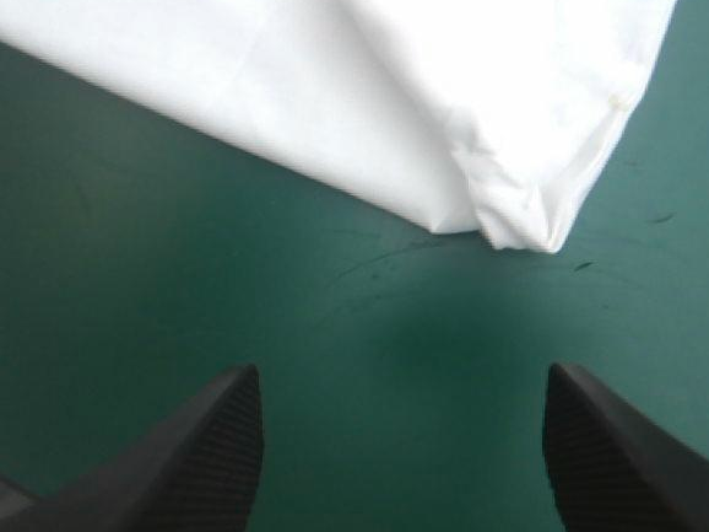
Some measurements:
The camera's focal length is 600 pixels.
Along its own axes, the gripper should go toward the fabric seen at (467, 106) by 2.7 centimetres right and 4.2 centimetres up.
